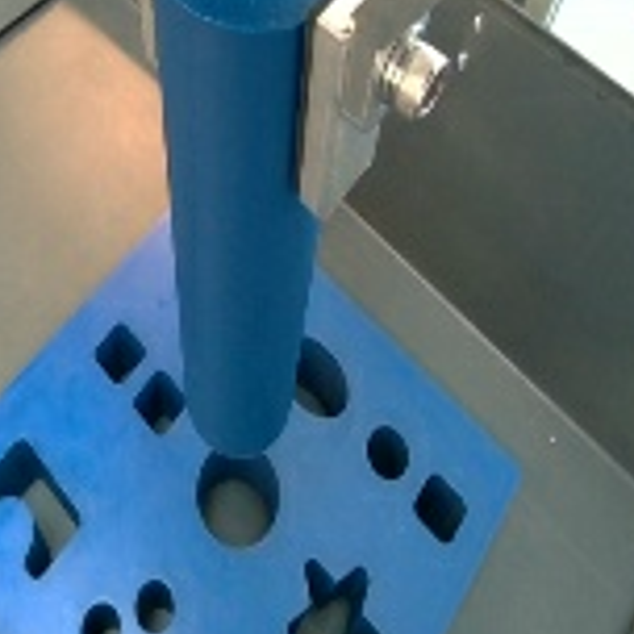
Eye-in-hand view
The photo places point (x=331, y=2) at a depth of 11.0 centimeters.
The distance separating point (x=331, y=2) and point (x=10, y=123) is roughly 42.2 centimeters.
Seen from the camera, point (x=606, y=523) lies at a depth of 42.5 centimeters.
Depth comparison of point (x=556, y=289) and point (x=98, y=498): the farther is point (x=556, y=289).
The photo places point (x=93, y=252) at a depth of 42.8 centimeters.
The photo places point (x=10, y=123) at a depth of 45.5 centimeters.
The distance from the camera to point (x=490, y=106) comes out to 36.8 centimeters.
